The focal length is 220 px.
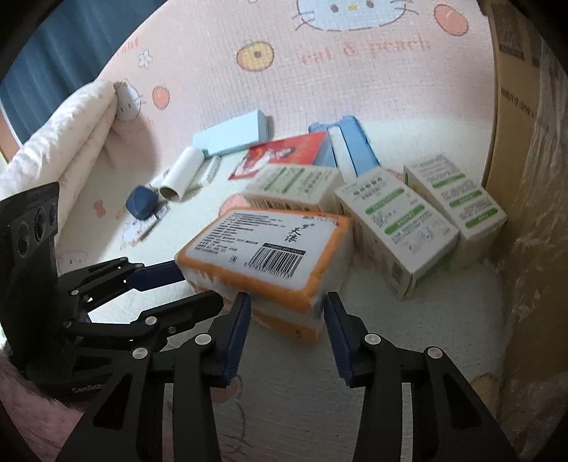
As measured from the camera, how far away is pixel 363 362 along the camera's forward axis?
69mm

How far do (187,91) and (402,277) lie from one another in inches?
16.61

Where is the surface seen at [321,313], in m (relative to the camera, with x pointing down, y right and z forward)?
(0.041, 0.021, 0.115)

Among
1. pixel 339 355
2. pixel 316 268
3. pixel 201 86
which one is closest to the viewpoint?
pixel 339 355

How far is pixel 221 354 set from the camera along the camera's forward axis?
0.072 meters

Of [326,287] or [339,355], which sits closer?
[339,355]

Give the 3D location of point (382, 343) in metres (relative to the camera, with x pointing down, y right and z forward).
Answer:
(0.040, 0.038, 0.071)

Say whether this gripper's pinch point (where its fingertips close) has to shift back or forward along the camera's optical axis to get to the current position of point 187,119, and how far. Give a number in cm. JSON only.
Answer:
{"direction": "forward", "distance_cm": 21.9}

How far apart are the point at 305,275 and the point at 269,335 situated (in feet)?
0.224

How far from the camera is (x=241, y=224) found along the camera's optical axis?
0.513 feet

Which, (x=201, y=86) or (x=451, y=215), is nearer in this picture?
(x=451, y=215)

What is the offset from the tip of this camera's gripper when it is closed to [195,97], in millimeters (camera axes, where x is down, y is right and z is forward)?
(-292, -160, 184)

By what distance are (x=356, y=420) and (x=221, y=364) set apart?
3.93 inches

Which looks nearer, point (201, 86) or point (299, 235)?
point (299, 235)

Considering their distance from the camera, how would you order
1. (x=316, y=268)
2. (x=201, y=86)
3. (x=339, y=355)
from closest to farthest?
(x=339, y=355) < (x=316, y=268) < (x=201, y=86)

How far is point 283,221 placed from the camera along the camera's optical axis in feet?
0.485

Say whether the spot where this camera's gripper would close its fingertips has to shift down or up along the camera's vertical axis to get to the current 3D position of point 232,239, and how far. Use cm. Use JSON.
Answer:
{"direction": "up", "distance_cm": 3.6}

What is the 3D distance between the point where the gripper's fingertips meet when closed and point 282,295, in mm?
26

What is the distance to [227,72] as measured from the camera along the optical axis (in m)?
0.276

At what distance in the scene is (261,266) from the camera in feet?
0.396

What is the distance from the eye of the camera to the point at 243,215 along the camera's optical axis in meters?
0.164

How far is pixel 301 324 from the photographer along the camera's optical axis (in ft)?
0.379

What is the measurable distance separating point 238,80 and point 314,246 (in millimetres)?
323

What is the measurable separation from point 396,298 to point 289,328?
0.077 metres

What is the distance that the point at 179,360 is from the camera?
0.062 m

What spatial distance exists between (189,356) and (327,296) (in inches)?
2.81

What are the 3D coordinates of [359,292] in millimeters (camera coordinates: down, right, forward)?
(38, 54, 147)
